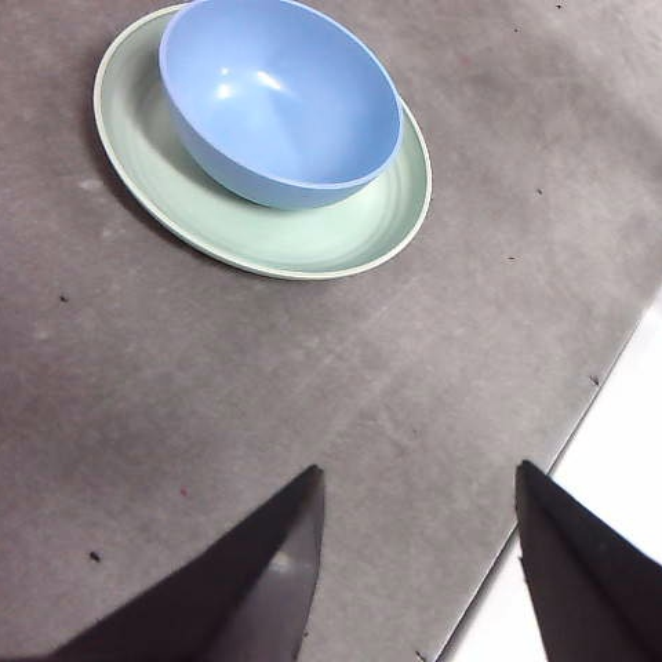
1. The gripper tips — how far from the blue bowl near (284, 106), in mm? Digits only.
346
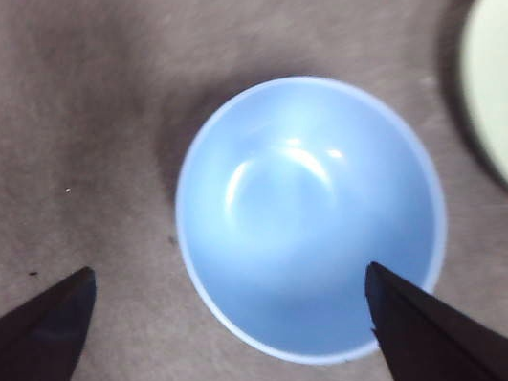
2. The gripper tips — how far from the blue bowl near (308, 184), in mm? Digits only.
146
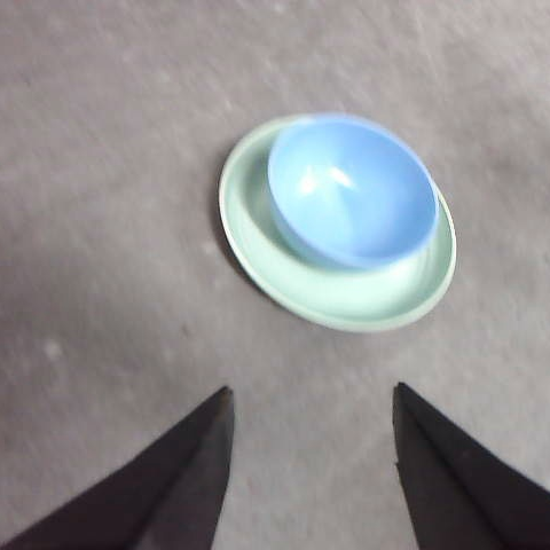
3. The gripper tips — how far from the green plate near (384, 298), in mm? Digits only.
299
